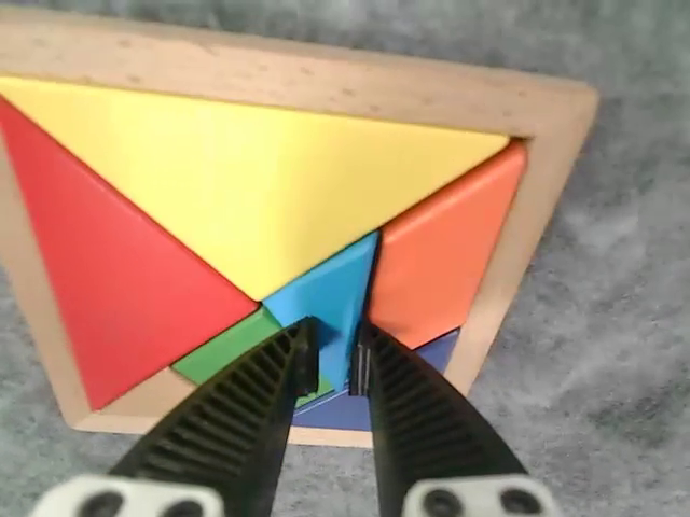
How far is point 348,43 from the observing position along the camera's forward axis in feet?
0.307

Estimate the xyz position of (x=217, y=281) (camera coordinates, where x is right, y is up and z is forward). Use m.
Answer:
(-0.033, -0.005, 0.116)

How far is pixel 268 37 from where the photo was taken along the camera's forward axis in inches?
3.65

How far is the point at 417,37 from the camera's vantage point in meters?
0.093

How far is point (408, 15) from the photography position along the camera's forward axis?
9.1cm

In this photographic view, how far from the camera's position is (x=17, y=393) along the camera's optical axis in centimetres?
15.5

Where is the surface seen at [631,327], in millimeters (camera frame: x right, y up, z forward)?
(80, -20, 142)

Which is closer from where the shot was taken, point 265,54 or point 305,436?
point 265,54

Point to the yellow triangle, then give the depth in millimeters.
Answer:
(268, 182), 100 millimeters

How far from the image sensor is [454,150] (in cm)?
9.7

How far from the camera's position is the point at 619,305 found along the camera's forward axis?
0.136 m

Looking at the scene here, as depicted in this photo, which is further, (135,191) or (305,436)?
(305,436)

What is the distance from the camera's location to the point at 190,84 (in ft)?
0.290

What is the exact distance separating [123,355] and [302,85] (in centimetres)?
8.9

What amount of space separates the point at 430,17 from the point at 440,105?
0.016 meters

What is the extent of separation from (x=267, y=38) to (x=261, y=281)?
5.3cm

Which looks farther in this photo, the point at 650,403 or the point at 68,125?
the point at 650,403

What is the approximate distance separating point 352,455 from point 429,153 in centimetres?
12.5
